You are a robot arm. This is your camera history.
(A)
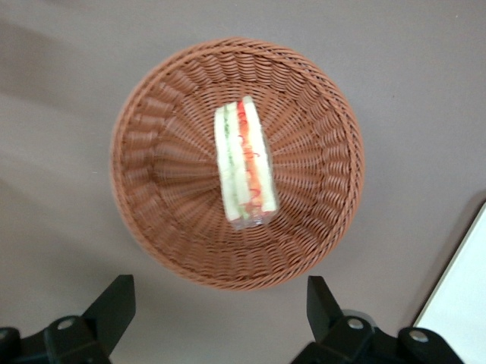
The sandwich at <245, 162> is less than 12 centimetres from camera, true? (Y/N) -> N
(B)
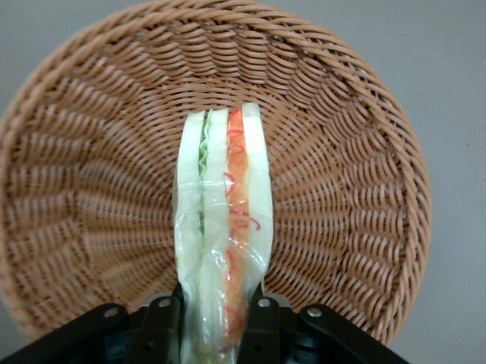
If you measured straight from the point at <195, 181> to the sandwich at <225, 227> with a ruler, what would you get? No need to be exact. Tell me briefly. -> About 3 centimetres apart.
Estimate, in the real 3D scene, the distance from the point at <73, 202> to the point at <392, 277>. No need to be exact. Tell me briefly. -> The distance is about 24 centimetres.
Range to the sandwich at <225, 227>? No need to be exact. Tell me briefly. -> The camera is 14 centimetres from the sandwich at <225, 227>.
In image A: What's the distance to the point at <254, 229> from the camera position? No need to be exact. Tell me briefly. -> 39 centimetres from the camera.
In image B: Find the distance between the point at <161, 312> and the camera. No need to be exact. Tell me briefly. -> I'd say 11 centimetres.
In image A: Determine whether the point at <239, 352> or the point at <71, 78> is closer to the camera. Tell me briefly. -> The point at <71, 78> is closest.
